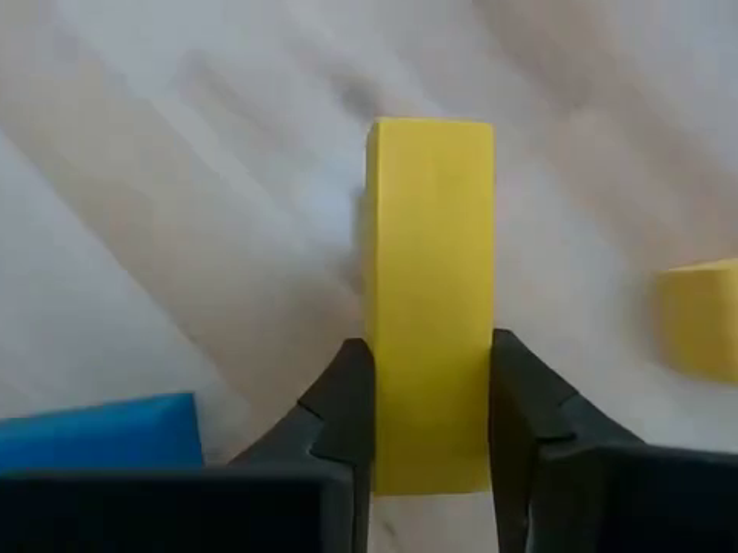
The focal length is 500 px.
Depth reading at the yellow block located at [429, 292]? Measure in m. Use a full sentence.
The yellow block located at [429, 292] sits 0.097 metres from the camera.
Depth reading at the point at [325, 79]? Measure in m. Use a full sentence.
The point at [325, 79] sits 0.137 metres from the camera.
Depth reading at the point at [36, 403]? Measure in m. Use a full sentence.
The point at [36, 403] sits 0.130 metres from the camera.
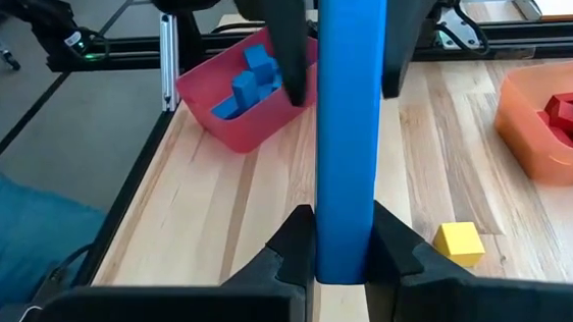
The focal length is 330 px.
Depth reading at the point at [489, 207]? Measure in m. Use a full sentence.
The point at [489, 207] sits 0.333 metres from the camera.
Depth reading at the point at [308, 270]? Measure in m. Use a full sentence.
The point at [308, 270] sits 0.069 metres from the camera.
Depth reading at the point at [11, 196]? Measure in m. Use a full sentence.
The point at [11, 196] sits 0.639 metres from the camera.
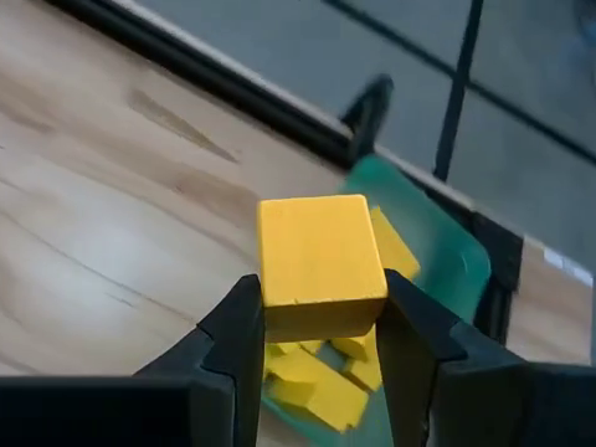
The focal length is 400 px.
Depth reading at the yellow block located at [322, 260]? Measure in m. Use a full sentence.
The yellow block located at [322, 260] sits 0.098 metres from the camera.
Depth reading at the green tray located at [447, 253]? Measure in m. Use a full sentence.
The green tray located at [447, 253] sits 0.326 metres from the camera.
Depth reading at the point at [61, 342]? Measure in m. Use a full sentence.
The point at [61, 342] sits 0.239 metres from the camera.
